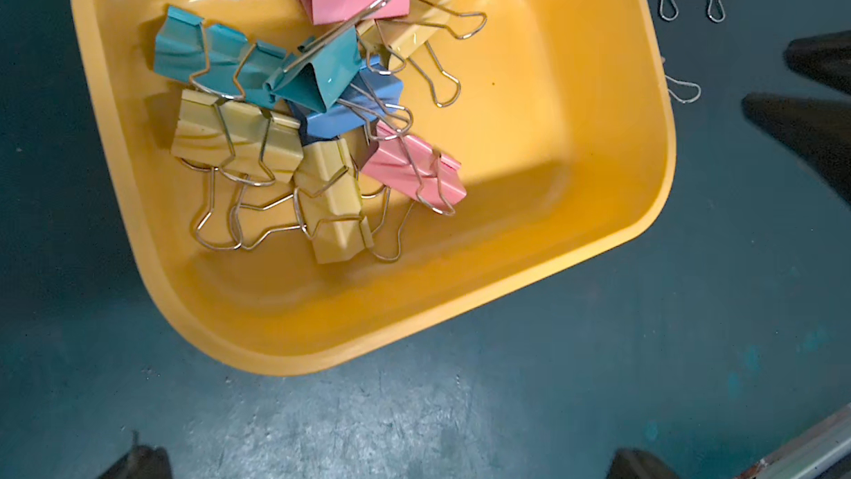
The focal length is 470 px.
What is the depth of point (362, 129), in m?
0.222
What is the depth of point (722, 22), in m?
0.353
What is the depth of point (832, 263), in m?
0.387
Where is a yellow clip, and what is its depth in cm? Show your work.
Position in the image: (338, 233)
Endpoints: (299, 209), (360, 194)
Apparent span = √((360 − 299)² + (209 − 194)²) = 63 px
True span ≈ 2.8 cm
Depth = focal length × true span ÷ apparent span = 470 × 2.8 ÷ 63 = 20.9 cm
